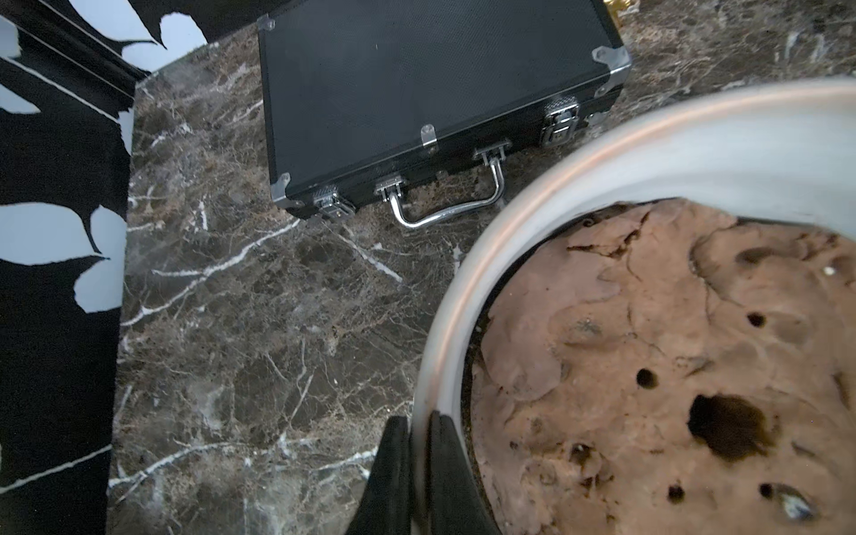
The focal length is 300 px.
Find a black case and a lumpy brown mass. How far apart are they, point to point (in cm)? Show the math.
Black case: at (399, 84), depth ≈ 25.3 cm
Lumpy brown mass: at (664, 377), depth ≈ 10.7 cm
Offset in the image plane ≈ 20.7 cm
Depth offset = 25.3 - 10.7 = 14.6 cm
Straight-line distance = √(offset in the image plane² + depth offset²) = √(20.7² + 14.6²) = 25.3 cm
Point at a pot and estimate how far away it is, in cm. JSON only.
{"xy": [753, 151], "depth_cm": 9.9}
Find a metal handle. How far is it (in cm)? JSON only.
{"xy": [390, 190], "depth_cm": 27.7}
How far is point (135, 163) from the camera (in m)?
0.414
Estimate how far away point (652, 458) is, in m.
0.103
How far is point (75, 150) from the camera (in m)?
0.397
